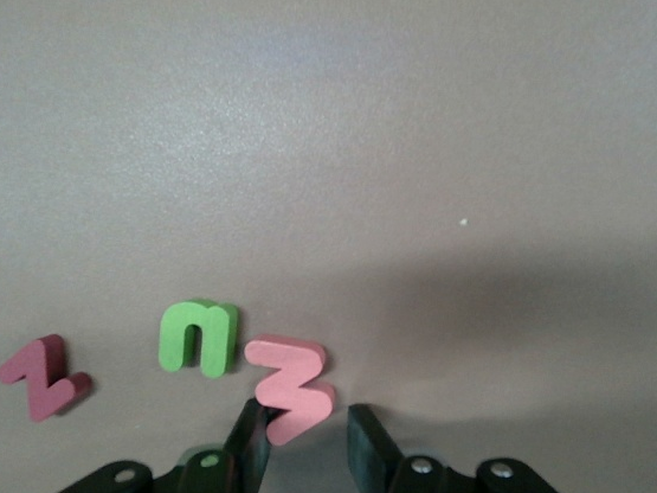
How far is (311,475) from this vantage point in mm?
156

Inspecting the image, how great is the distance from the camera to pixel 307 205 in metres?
0.150

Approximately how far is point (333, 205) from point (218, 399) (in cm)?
7.8

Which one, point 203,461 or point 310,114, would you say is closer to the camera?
point 203,461

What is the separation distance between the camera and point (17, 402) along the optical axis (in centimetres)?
17.1

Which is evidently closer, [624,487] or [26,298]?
[624,487]

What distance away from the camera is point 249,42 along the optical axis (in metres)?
0.149

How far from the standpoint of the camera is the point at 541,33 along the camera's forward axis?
0.445 feet

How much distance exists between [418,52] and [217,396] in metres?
0.131

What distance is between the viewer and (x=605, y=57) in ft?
0.437

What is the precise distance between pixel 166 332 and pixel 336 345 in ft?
0.185

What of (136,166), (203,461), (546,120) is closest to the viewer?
(203,461)

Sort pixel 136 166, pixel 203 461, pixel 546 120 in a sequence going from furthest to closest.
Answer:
pixel 136 166 → pixel 546 120 → pixel 203 461

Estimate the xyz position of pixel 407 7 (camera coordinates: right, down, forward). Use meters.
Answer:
(0.024, -0.073, 0.141)

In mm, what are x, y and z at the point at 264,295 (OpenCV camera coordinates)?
(-21, 17, 154)

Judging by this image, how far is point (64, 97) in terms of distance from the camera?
0.160m

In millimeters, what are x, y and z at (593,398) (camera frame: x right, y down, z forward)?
(85, 49, 140)

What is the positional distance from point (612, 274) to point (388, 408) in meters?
0.082

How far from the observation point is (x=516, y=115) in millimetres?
138

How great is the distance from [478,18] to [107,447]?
0.192 meters

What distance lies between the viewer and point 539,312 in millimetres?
141

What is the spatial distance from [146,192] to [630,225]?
0.510 ft

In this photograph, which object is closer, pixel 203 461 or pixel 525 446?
pixel 203 461
